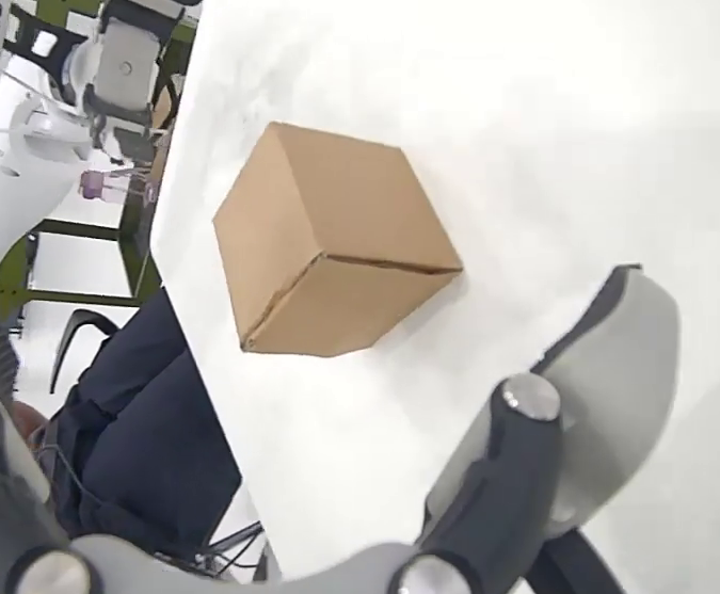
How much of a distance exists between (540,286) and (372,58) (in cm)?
17.5

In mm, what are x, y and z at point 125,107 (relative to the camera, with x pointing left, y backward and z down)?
(156, -305, -128)

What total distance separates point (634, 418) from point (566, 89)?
0.538 ft

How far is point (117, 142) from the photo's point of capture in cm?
29.8

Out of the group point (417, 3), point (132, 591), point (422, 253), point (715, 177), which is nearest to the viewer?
point (132, 591)

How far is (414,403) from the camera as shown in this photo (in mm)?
271

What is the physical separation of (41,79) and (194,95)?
0.653ft

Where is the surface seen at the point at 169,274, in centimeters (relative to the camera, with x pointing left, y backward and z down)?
(22.8, -57.6, -2.8)

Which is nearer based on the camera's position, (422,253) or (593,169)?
(593,169)

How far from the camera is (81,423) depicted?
0.807 meters

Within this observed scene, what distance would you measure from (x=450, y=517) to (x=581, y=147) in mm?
173

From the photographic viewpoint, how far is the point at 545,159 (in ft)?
0.697

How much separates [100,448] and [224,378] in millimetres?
445

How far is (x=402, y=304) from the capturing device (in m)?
0.260

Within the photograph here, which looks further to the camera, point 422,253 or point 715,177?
point 422,253

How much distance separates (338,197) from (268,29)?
264mm

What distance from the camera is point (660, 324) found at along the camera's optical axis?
8.9 cm

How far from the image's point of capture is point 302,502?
1.159ft

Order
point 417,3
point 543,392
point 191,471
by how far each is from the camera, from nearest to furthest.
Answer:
point 543,392
point 417,3
point 191,471

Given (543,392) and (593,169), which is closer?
(543,392)

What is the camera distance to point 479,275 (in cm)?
24.0

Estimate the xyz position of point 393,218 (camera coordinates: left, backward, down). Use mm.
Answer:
(-14, -238, -38)

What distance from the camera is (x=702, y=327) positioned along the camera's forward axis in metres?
0.172
